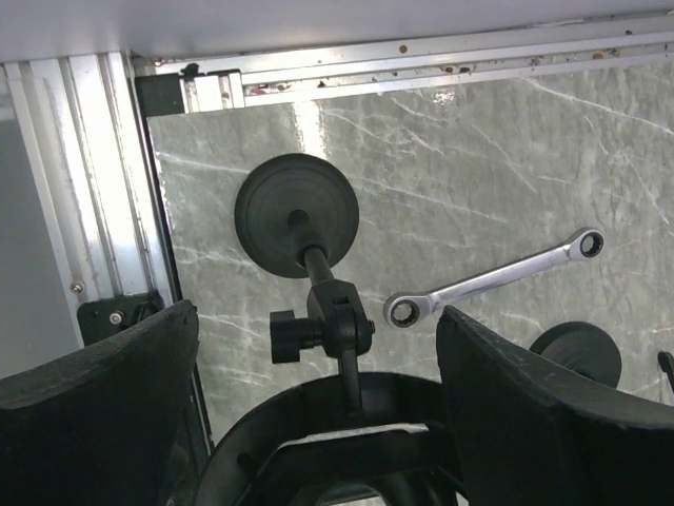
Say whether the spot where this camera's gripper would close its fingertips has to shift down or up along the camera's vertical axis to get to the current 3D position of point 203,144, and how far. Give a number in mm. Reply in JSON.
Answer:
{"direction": "up", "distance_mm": 110}

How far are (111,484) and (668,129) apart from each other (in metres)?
0.543

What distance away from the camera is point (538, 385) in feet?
0.267

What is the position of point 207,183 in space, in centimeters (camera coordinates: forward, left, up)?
(39.4, 11.2, 6.0)

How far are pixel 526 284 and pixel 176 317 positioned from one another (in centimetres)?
40.9

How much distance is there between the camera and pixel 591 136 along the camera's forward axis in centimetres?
43.6

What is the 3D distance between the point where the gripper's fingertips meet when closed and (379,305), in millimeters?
297

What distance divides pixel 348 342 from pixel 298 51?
0.323 metres

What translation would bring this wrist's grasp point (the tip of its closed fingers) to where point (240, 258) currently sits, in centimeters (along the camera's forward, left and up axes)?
(26.3, 8.1, 1.3)

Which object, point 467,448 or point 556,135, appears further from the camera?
point 556,135

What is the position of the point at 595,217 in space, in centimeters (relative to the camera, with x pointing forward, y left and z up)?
(45.5, -26.0, 3.5)

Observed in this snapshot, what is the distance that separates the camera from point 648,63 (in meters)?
0.431

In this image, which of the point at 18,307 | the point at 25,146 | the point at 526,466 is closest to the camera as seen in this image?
the point at 526,466

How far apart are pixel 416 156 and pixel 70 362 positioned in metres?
0.365

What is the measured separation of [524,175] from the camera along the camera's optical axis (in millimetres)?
435

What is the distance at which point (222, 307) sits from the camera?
419 mm

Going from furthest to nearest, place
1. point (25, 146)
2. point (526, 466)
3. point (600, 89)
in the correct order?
point (600, 89) > point (25, 146) > point (526, 466)

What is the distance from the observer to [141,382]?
0.103 metres

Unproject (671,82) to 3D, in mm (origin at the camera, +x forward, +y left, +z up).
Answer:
(437, -323, 164)

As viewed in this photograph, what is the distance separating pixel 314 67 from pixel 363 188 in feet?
0.378

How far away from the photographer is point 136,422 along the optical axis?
100 millimetres

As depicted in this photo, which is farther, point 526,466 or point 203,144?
point 203,144

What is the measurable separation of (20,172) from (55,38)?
12.2 cm

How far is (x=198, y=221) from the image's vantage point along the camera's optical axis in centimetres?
40.0

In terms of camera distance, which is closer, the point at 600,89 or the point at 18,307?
the point at 18,307

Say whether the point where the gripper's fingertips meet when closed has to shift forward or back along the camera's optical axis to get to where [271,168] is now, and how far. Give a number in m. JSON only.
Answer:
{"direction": "forward", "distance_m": 0.241}

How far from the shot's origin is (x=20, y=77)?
35.2 centimetres
